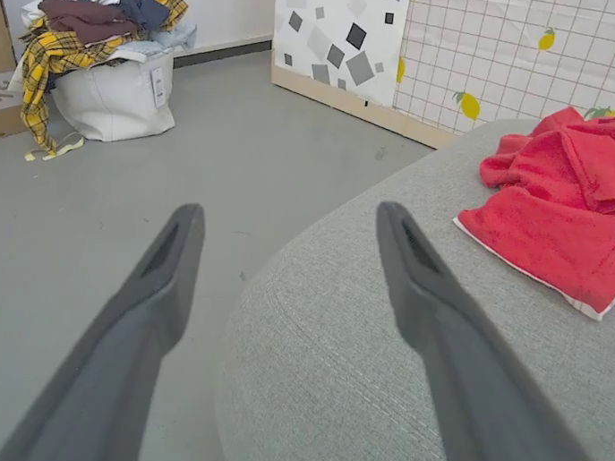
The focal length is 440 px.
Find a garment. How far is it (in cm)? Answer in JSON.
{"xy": [97, 21], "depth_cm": 106.7}
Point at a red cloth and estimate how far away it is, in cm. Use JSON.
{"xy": [585, 223], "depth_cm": 28.7}
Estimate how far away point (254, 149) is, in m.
1.254
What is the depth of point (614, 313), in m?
0.282
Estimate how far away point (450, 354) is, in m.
0.072
